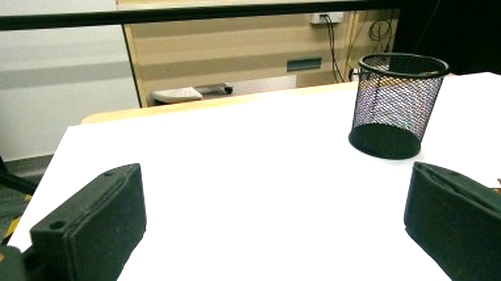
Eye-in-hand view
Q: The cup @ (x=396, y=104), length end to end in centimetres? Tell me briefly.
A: around 12.7 centimetres
